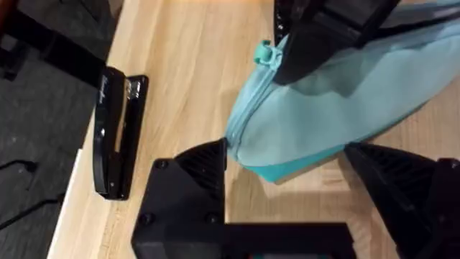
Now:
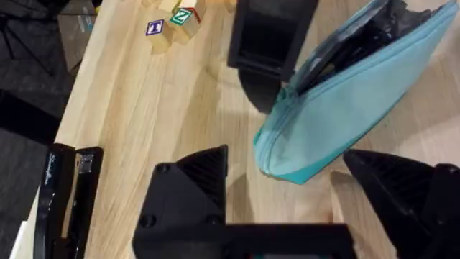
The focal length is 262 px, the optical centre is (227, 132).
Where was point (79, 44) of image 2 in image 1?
out of view
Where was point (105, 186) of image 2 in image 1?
[150, 112]
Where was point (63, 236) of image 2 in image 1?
[116, 150]
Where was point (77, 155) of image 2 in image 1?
[126, 80]
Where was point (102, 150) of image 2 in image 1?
[147, 78]
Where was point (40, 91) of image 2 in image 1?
[87, 35]
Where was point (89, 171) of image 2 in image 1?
[136, 97]
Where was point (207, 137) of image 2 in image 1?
[248, 67]
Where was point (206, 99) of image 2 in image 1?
[250, 29]
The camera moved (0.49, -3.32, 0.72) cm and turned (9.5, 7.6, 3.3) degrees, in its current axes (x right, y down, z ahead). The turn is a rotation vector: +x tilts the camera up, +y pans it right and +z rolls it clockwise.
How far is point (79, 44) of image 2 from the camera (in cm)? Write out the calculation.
Same point in image 1: out of view, so can't triangulate
Depth ≈ 180.8 cm
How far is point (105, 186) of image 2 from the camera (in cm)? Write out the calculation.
Same point in image 1: (150, 112)
Lens distortion: small
Without the rotation = (150, 112) rotated by (-9.5, -7.6, -3.3) degrees = (110, 161)
Disparity in y = 161 - 186 = -25 px
Pixels from centre = 161 - 132 = 29 px
Depth = (focal length · move down - pixels from centre · move ahead) / disparity = (262 · (-3.32) - 29 · 0.72) / (-25) = (-869.84 - 20.88) / (-25) = -890.72 / (-25) = 35.6 cm
